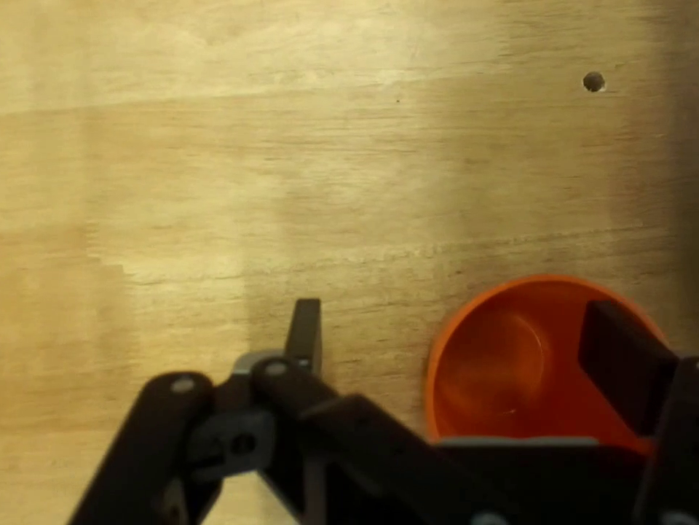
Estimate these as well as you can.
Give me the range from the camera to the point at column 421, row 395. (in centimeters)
About 24.6 cm from the camera.
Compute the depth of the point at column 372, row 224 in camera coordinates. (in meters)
0.251 m, roughly.
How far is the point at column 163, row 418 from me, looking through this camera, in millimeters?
About 98 mm from the camera.
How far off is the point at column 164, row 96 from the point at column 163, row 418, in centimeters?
That's roughly 20.2 cm.
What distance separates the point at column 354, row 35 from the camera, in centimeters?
Somewhere near 25.6 cm.
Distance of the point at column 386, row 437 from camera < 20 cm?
Yes
